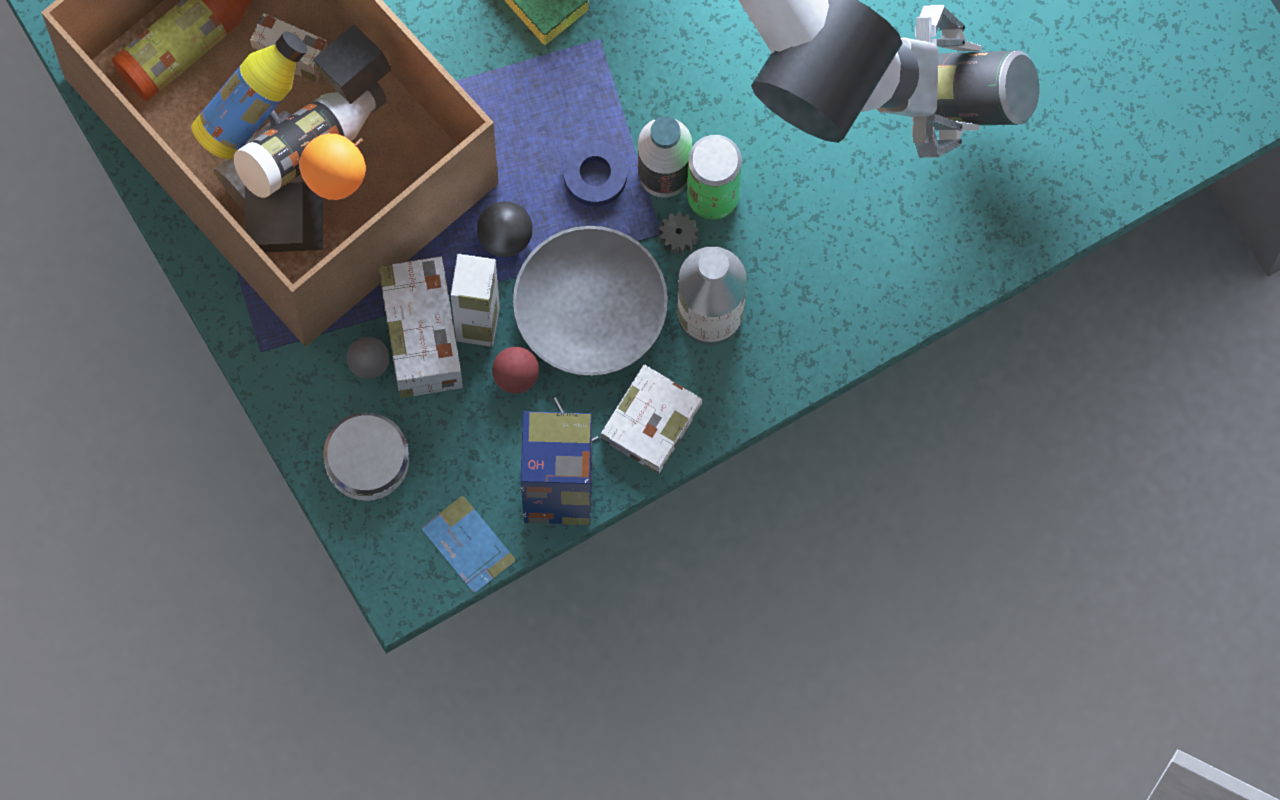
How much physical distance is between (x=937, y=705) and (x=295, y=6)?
3.718 feet

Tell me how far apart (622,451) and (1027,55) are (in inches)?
22.40

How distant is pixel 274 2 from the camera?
5.43 meters

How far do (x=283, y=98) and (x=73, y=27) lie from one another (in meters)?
0.24

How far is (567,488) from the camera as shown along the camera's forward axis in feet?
16.90

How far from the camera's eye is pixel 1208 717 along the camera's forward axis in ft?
19.46

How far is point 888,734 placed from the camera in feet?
19.44

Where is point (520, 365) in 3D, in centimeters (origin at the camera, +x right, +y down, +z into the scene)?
(-12.0, -3.5, 530.4)

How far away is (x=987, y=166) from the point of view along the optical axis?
17.724ft

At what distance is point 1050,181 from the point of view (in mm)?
5399

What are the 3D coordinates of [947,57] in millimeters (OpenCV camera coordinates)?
(309, -344, 5307)

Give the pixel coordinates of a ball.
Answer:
(504, 229)

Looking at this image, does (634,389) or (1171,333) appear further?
(1171,333)

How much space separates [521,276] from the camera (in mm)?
5340

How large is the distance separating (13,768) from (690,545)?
801 millimetres

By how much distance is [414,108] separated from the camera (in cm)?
540.9

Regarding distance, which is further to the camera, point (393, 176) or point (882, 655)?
point (882, 655)
